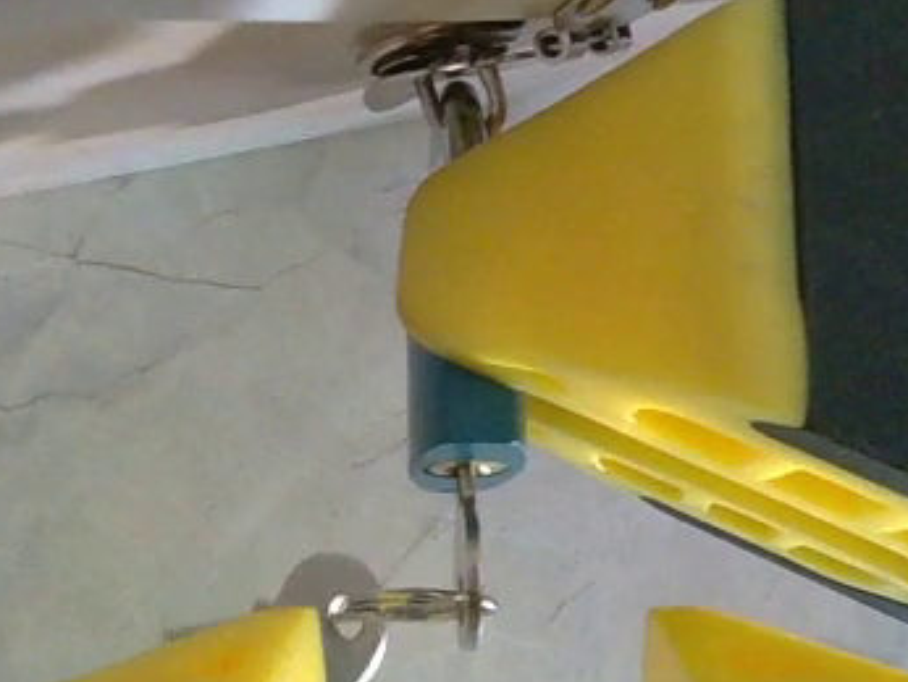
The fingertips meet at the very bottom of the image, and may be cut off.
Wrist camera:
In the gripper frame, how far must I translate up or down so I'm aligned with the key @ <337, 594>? 0.036 metres down
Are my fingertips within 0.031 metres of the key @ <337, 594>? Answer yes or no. no
